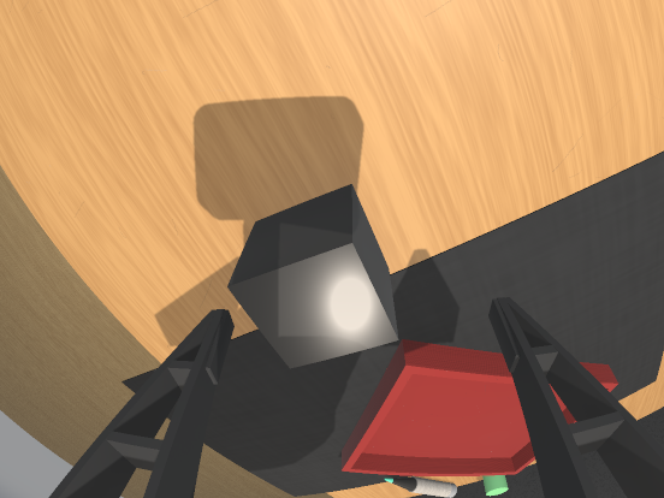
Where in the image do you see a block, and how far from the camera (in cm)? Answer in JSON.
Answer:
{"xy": [316, 280], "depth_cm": 13.0}

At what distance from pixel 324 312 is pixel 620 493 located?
2.461 feet

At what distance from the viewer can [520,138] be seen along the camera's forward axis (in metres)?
0.14

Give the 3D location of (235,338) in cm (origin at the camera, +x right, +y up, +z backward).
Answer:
(-6.0, -5.5, -22.0)

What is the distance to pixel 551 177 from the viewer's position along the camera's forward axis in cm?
15.4

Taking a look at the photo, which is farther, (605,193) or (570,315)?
(570,315)

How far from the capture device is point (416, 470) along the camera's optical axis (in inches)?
11.17

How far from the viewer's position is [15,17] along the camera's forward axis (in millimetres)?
113

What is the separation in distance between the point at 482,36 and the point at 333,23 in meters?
0.06

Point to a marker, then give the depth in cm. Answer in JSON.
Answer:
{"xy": [425, 486], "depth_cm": 31.9}

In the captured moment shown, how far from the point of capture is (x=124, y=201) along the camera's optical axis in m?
0.17

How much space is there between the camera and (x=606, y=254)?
174 millimetres

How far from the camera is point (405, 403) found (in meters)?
0.25

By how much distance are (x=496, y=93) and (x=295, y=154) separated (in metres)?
0.09

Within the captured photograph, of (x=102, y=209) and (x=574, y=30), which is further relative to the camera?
(x=102, y=209)

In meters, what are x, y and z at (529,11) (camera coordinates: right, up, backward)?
(0.079, 0.098, -0.114)

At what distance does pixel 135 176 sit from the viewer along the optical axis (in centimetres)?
16.3

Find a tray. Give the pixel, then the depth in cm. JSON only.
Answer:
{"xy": [446, 415], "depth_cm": 25.5}

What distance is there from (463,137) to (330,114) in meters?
0.06

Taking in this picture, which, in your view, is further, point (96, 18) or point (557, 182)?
point (557, 182)

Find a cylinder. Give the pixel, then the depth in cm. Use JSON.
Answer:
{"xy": [494, 485], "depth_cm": 30.3}
